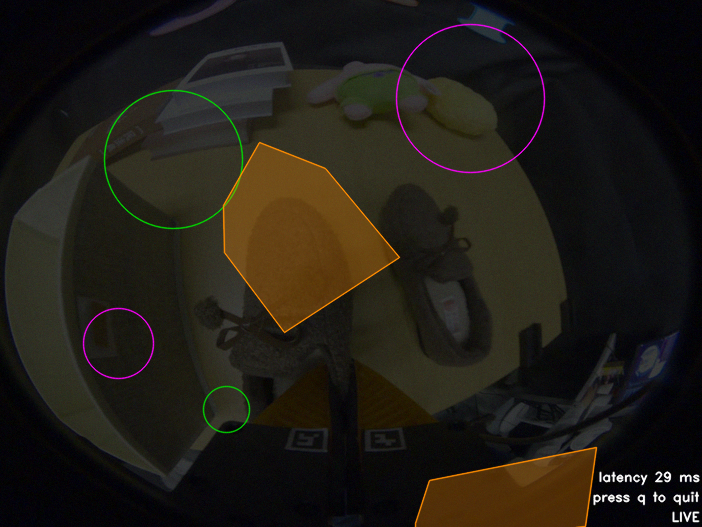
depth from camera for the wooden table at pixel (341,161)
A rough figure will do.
About 31 cm.
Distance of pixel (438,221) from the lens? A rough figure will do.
About 23 cm.
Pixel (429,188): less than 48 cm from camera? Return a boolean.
True
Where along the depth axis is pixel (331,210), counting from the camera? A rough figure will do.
About 29 cm.
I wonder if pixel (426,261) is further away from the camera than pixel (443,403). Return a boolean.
False
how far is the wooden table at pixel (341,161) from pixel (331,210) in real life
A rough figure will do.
About 10 cm.
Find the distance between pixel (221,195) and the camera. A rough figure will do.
About 26 cm.
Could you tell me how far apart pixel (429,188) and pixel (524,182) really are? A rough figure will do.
About 31 cm.
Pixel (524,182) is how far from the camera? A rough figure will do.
About 42 cm.
